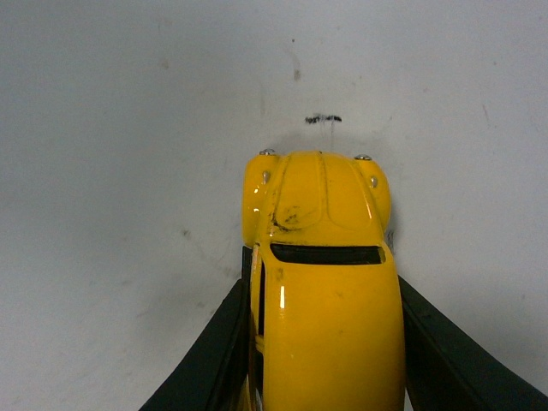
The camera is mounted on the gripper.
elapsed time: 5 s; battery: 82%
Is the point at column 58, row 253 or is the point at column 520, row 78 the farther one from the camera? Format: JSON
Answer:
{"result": "point at column 520, row 78"}
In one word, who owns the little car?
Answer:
Unknown
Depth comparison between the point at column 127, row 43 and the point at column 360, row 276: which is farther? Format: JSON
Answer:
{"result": "point at column 127, row 43"}
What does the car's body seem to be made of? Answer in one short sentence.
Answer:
It looks like painted metal or glossy plastic.
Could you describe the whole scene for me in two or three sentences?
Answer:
A yellow toy car with rounded fenders is seen from above, between two dark gripper fingers. It is over a plain pale grey surface with a few small marks and scuffs, including a short black mark ahead of the car.
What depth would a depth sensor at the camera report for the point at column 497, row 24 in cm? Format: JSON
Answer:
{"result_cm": 16.1}
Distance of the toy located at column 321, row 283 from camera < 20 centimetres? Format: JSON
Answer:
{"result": true}
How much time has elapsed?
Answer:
5 seconds
